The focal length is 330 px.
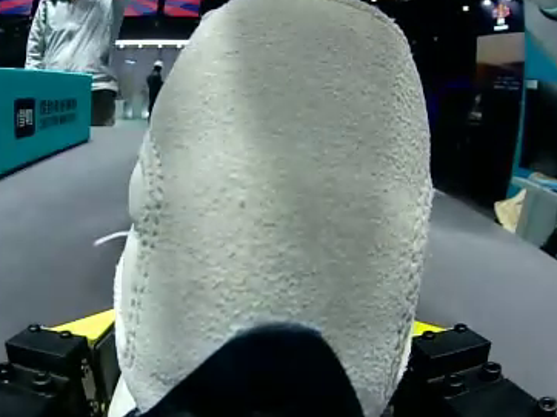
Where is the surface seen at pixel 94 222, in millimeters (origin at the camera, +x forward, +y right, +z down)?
(236, -150, 12)

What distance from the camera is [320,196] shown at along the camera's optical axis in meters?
0.055

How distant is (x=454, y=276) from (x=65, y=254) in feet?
0.903

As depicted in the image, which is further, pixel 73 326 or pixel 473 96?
pixel 473 96

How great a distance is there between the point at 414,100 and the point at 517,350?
0.532 ft

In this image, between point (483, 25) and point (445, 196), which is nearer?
point (445, 196)

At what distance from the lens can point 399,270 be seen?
0.058 meters

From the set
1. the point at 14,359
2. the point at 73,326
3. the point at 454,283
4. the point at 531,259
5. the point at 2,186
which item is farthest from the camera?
the point at 2,186

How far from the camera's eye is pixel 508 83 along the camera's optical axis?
3.084 metres

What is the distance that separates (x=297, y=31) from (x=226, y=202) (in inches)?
1.37

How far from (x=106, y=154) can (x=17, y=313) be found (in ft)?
1.354

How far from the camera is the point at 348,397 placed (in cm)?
4.9

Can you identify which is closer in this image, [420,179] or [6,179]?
[420,179]

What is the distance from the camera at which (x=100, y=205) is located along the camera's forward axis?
0.271 metres

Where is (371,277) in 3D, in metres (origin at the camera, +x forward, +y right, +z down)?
(0.056, 0.017, 0.012)

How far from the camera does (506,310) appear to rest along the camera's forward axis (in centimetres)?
17.1

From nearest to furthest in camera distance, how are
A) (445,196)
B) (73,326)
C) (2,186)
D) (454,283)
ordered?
(73,326), (454,283), (2,186), (445,196)

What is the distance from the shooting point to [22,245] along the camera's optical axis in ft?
0.584

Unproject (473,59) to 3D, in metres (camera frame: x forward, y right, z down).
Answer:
(3.571, 2.723, -2.019)

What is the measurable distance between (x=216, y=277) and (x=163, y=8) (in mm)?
6057

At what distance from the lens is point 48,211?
24.0 cm

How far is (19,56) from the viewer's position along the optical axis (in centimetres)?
370.1

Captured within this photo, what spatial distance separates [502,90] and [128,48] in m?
5.845
